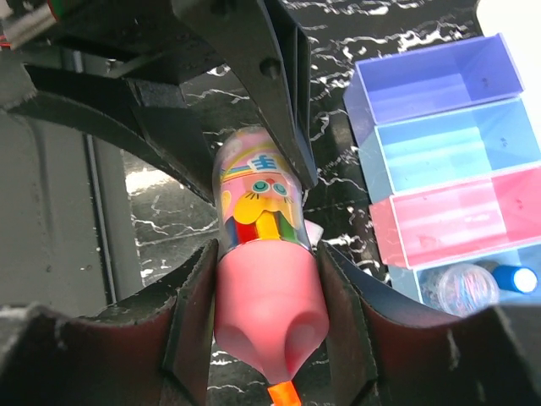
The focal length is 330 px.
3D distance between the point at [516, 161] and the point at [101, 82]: 417 mm
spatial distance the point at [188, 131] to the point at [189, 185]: 33 mm
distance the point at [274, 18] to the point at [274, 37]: 35 mm
